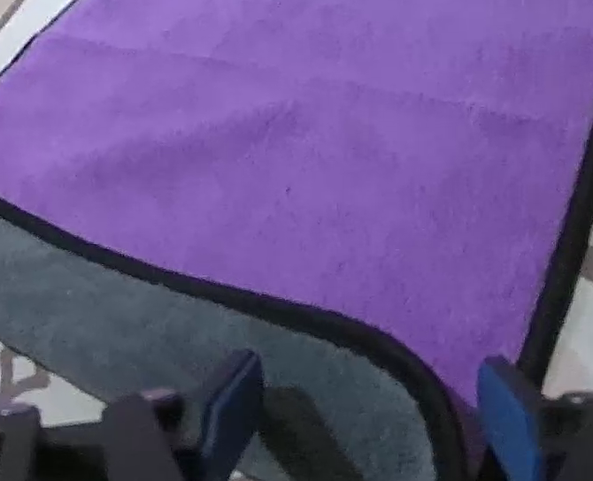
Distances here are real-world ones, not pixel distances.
Q1. The point at column 188, row 159 and the point at column 234, row 143: distance?
A1. 19 mm

Q2. Guess how far the point at column 234, row 143 is from the lens.
Options: 137 mm | 76 mm | 247 mm
A2. 247 mm

Q3. What's the depth to the point at column 188, row 159?
Options: 37 mm | 69 mm | 131 mm | 249 mm
A3. 249 mm

